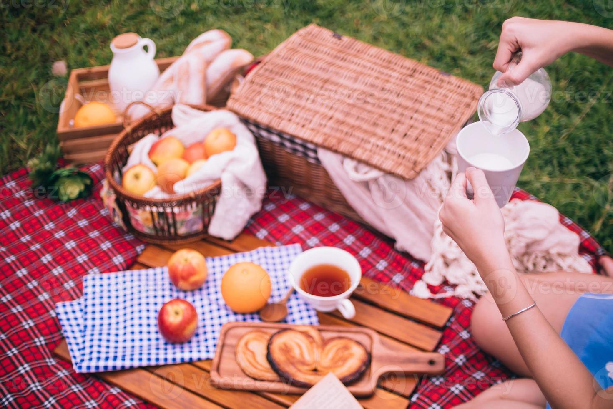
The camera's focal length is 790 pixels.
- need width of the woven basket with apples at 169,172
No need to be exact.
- Measured across, the woven basket with apples at 169,172 comes to 0.2m.
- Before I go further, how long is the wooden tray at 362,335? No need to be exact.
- Physically, the wooden tray at 362,335 is about 0.3m in length.
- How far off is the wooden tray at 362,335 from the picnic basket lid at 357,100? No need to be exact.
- The wooden tray at 362,335 lies at a distance from the picnic basket lid at 357,100 of about 0.4m.
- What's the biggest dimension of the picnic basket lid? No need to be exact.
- Judging from the image, the picnic basket lid is about 0.4m long.
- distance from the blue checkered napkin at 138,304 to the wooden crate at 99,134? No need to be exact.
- The Euclidean distance from the blue checkered napkin at 138,304 to the wooden crate at 99,134 measures 0.4m.
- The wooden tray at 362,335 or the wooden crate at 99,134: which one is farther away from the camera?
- As for the wooden tray at 362,335 and the wooden crate at 99,134, the farther away is the wooden crate.
